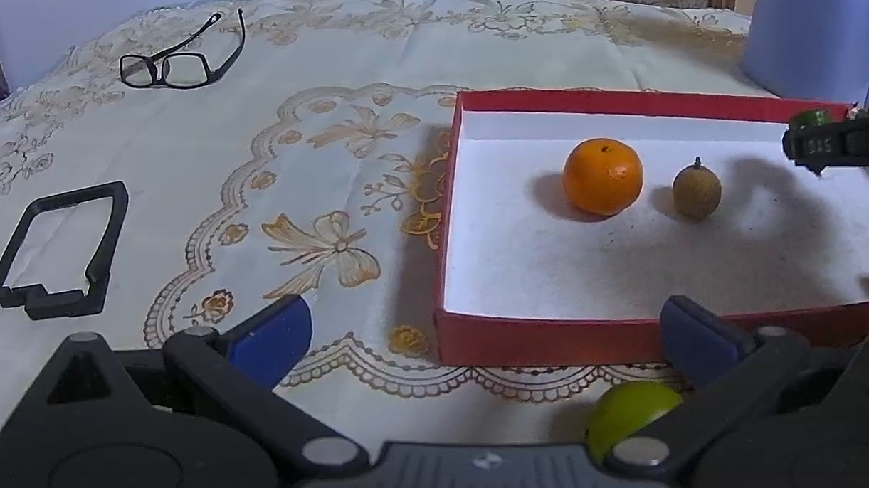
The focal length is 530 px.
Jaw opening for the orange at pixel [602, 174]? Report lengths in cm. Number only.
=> 4.4
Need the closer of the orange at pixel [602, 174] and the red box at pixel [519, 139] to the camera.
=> orange
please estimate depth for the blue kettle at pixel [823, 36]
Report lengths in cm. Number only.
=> 39.2
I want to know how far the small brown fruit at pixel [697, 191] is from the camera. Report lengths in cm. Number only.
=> 27.9
